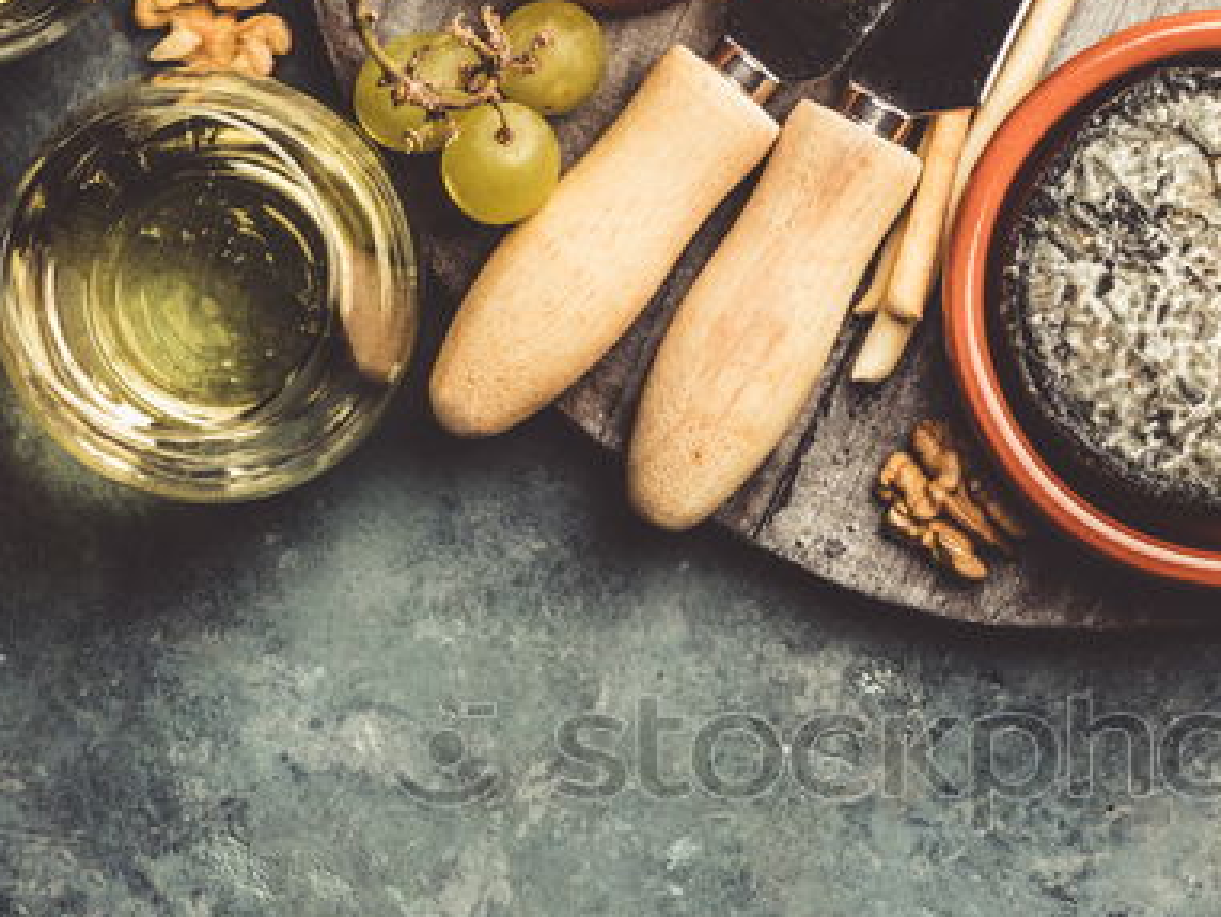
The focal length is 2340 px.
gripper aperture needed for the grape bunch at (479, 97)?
Something like 4.6 centimetres.
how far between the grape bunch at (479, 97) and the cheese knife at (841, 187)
7.3 centimetres or so.
